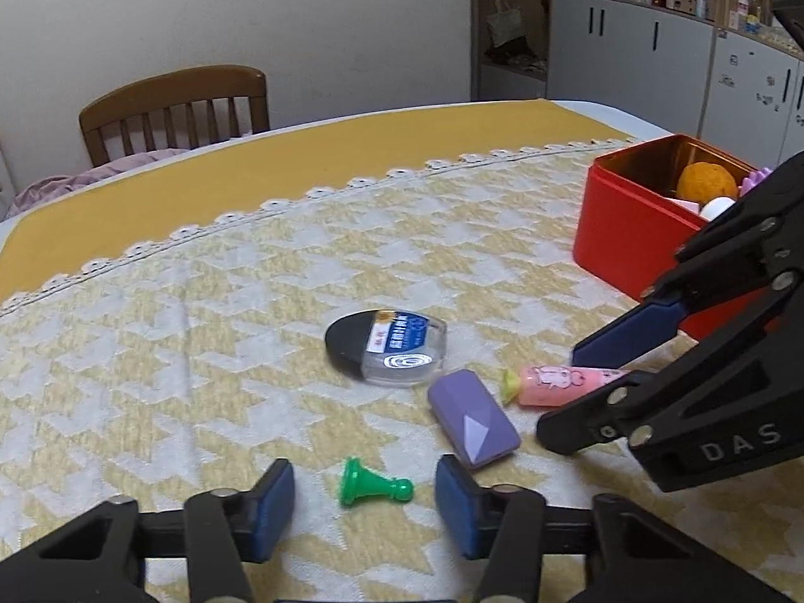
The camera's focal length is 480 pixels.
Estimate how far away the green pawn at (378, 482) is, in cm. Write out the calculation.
Actual span ≈ 2.5 cm
Endpoints: (339, 482), (412, 482)
Span in pixels = 412 − 339 = 73 px
Distance from the camera = focal length × actual span / span in pixels = 480 × 2.5 / 73 = 16.4 cm
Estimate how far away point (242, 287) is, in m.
0.261
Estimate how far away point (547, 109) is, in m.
0.519
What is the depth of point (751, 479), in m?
0.149
